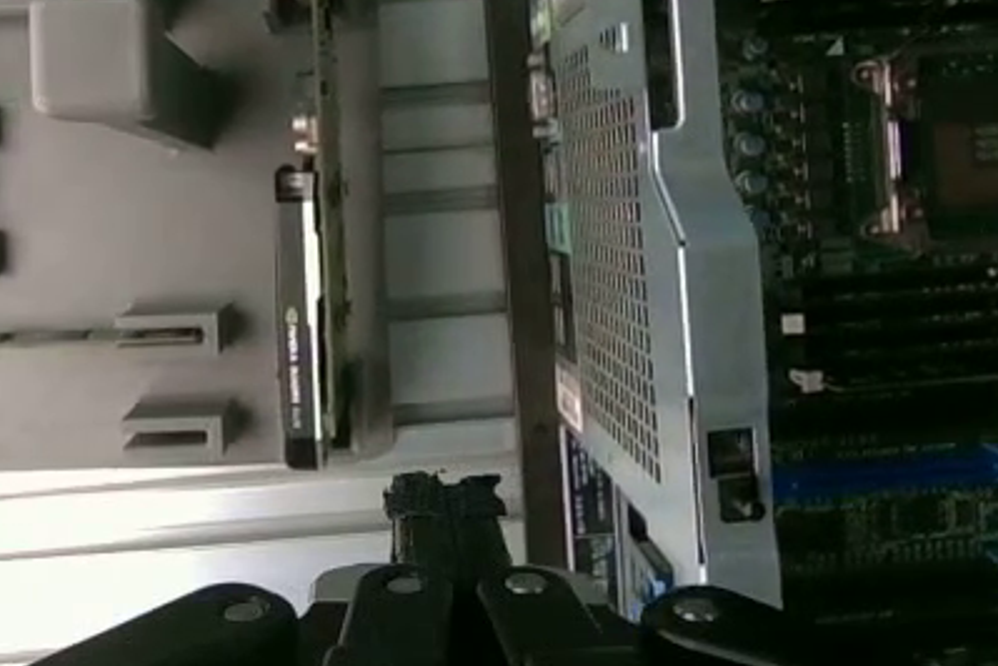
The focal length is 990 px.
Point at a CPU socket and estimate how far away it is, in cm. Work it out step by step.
Pixel: (989, 128)
Edge pixels: (984, 43), (995, 243)
Size in the image = sqrt((995 - 984)^2 + (243 - 43)^2) = 200 px
Real size: about 7.2 cm
Depth = focal length * real size / size in the image = 990 * 7.2 / 200 = 35.6 cm
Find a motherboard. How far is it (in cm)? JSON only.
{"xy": [956, 71], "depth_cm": 35.2}
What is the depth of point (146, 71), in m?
0.22
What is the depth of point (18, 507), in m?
0.37
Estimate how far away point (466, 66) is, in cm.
37.0
